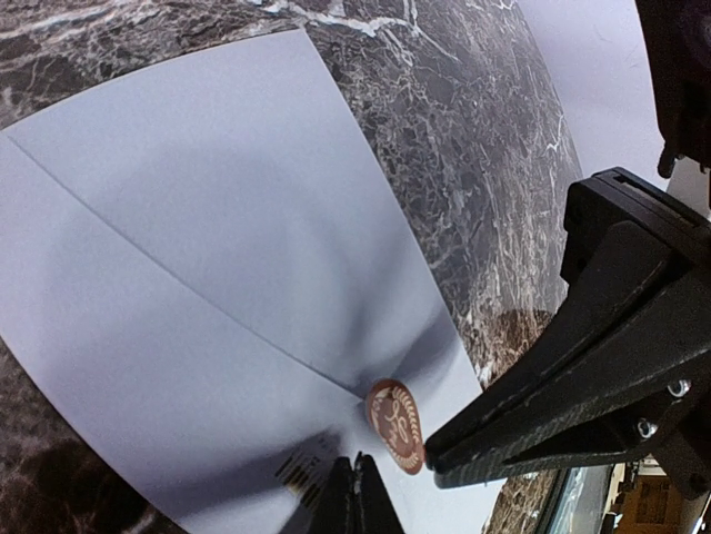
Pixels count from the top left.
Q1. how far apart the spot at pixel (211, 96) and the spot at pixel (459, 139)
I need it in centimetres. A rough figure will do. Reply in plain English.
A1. approx 13 centimetres

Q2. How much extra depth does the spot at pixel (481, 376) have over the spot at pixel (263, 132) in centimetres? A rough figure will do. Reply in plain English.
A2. The spot at pixel (481, 376) is farther by 7 centimetres.

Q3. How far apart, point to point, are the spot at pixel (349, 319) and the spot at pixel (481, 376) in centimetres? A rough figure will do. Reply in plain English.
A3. 9 centimetres

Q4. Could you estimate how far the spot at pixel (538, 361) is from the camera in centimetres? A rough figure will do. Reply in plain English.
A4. Roughly 7 centimetres from the viewpoint.

